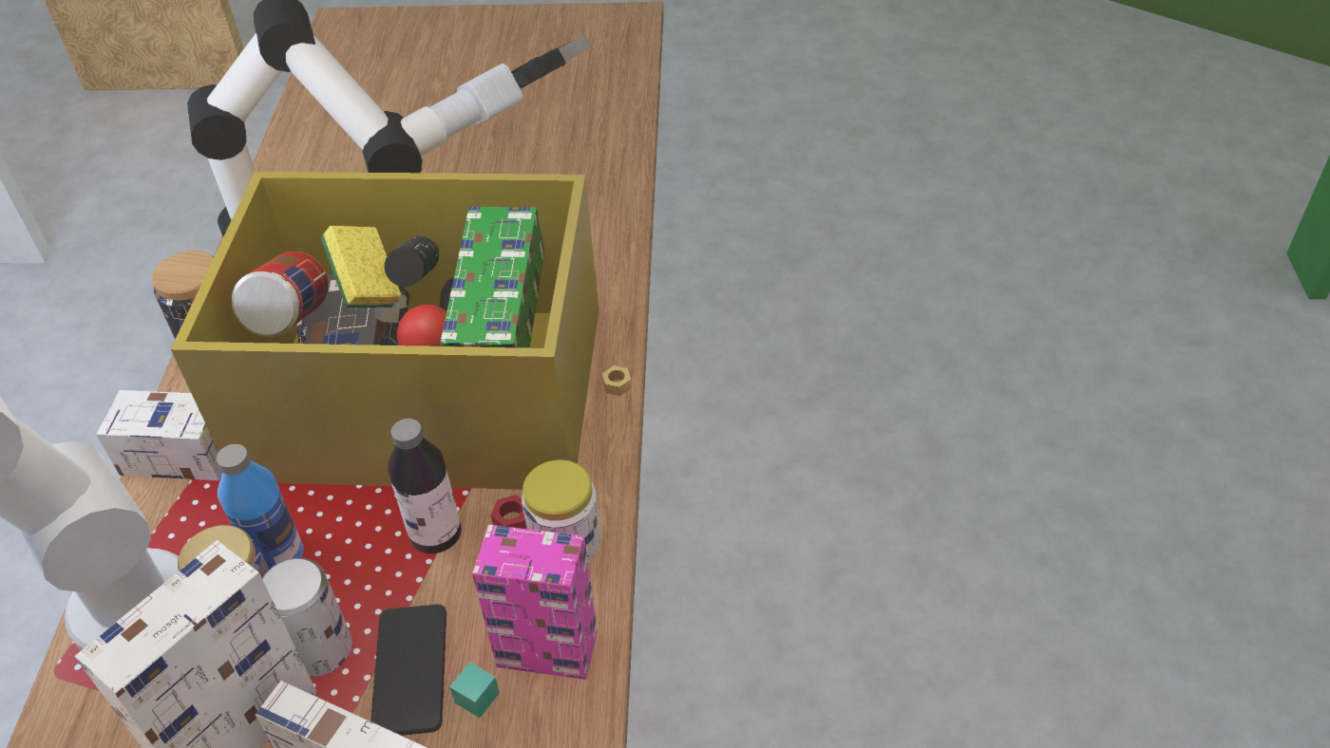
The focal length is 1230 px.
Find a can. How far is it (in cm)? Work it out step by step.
Location: (310, 614)
Opposite edges: (286, 626), (336, 602)
Size in the image = √((336 - 286)² + (626 - 602)²) = 55 px
Physical size ≈ 5.2 cm
Depth = focal length × physical size / size in the image = 1230 × 5.2 / 55 = 116.3 cm
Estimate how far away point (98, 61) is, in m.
3.082
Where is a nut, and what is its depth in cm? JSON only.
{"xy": [617, 375], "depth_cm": 151.6}
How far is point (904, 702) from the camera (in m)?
1.894
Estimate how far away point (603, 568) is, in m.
1.329
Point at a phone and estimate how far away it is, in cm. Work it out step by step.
Location: (409, 669)
Opposite edges: (375, 668), (444, 671)
Size in the image = √((444 - 375)² + (671 - 668)²) = 69 px
Physical size ≈ 7.0 cm
Depth = focal length × physical size / size in the image = 1230 × 7.0 / 69 = 124.8 cm
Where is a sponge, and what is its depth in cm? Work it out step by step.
Location: (359, 267)
Opposite edges: (346, 226), (375, 306)
Size in the image = √((375 - 346)² + (306 - 226)²) = 85 px
Physical size ≈ 10.0 cm
Depth = focal length × physical size / size in the image = 1230 × 10.0 / 85 = 144.7 cm
